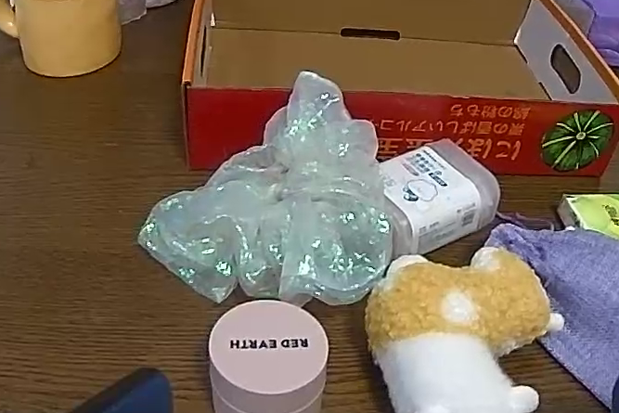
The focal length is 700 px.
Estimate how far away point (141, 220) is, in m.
0.431
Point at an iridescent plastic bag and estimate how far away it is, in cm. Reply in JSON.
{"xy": [289, 222], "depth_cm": 36.1}
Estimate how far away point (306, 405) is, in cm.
30.7
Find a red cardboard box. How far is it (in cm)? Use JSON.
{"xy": [474, 63], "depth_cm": 66.4}
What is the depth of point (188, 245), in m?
0.377
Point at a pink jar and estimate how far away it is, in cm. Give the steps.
Pixel: (268, 348)
Edge pixels: (210, 374), (325, 374)
Apparent size = 325 − 210 = 115 px
Physical size ≈ 5.1 cm
Distance = focal length × physical size / apparent size = 700 × 5.1 / 115 = 31.0 cm
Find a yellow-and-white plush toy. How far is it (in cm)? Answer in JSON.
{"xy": [438, 327], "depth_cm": 33.2}
